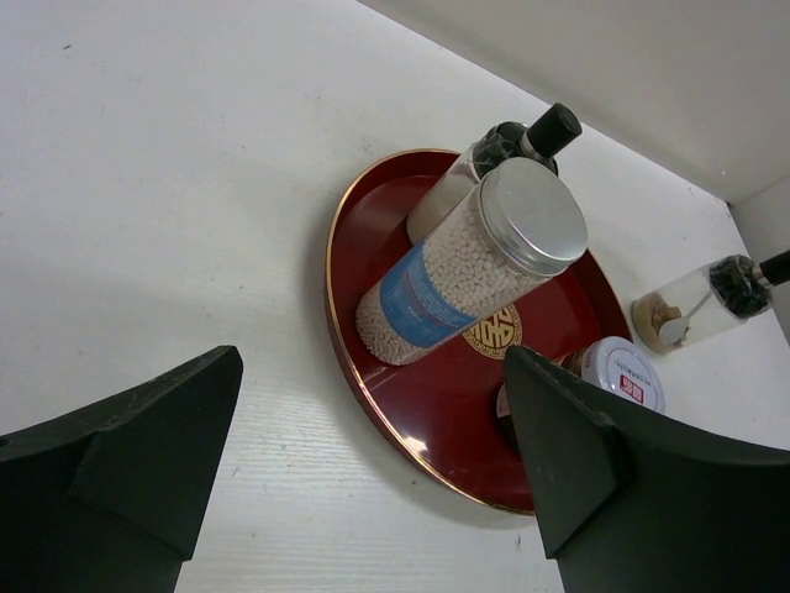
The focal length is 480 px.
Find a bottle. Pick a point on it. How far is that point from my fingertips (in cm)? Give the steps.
Where the fingertips would meet: at (370, 357), depth ≈ 14.9 cm
Bottle: at (509, 141), depth ≈ 30.7 cm
Forward = object depth - fingertip depth = 30.7 - 14.9 = 15.8 cm
Right of the fingertips ≈ 8.4 cm
Down from the fingertips ≈ -12.0 cm
Total distance = √(forward² + right² + down²) = √(15.8² + 8.4² + (-12.0)²) = 21.5 cm
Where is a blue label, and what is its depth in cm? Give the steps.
Location: (417, 314)
Edges: (393, 266), (445, 339)
Apparent size = √((445 - 393)² + (339 - 266)²) = 90 px
Physical size ≈ 5.3 cm
Distance = focal length · physical size / apparent size = 480 · 5.3 / 90 = 28.3 cm
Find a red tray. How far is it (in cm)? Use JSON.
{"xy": [432, 407], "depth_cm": 32.8}
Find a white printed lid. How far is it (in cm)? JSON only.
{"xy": [615, 365], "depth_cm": 29.0}
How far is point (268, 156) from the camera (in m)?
0.357
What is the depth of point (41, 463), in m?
0.066
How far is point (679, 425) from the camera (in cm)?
8.4
